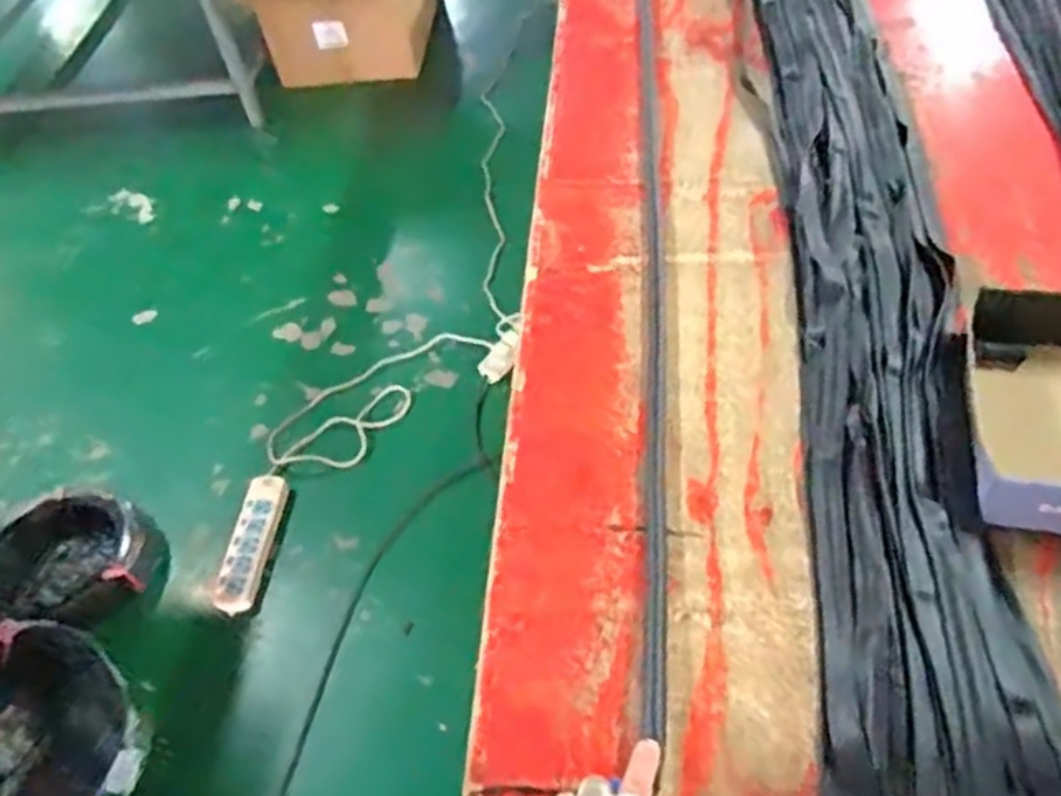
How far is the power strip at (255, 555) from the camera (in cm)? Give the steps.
Edge pixels: (274, 474), (227, 616)
Actual size ≈ 30.4 cm
Size in the image = sqrt((274 - 227)^2 + (616 - 474)^2) = 150 px
Focal length ≈ 850 px
Distance = focal length * actual size / size in the image = 850 * 30.4 / 150 = 172.3 cm
